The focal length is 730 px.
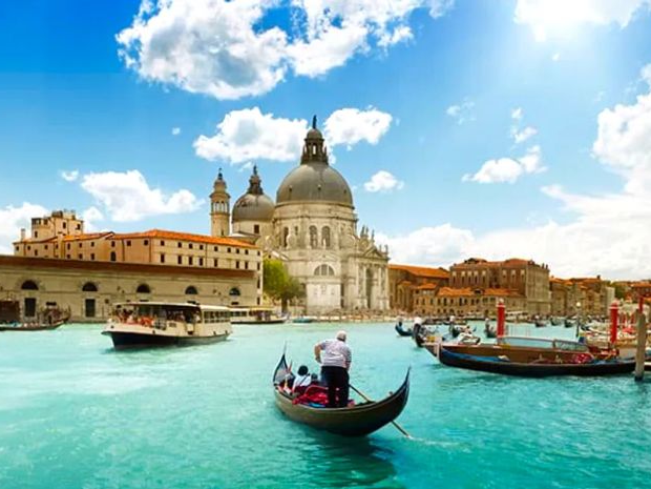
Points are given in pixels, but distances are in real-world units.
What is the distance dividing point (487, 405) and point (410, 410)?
194 cm

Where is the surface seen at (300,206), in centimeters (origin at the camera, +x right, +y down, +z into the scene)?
(-266, -409, 7870)

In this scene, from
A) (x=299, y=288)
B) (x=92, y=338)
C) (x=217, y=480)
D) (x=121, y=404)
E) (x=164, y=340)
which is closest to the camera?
(x=217, y=480)

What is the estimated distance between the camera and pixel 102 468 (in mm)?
10277

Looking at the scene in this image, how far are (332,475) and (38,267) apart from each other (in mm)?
39054

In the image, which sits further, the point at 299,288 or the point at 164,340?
the point at 299,288

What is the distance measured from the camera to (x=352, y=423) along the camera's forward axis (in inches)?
434

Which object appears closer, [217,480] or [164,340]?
[217,480]

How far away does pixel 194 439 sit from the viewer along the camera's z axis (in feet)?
39.4

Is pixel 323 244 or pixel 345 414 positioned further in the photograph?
pixel 323 244

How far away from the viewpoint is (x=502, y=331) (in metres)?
32.7

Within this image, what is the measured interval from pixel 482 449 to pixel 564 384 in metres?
8.22

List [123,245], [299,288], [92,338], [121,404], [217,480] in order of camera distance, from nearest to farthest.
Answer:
[217,480] → [121,404] → [92,338] → [123,245] → [299,288]

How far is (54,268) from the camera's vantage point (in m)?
45.3

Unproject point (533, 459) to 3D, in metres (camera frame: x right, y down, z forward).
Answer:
(3.13, 3.21, 10.84)

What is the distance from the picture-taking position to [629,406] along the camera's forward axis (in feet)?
50.4

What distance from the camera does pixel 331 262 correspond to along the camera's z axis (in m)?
74.9

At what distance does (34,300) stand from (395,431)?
3692 centimetres

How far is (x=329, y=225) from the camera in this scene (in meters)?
78.3

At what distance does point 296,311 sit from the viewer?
229 ft

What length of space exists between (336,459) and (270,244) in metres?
69.3

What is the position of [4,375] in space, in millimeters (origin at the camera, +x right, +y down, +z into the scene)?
(-8524, 3490, 19489)

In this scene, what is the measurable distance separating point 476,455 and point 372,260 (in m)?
68.2
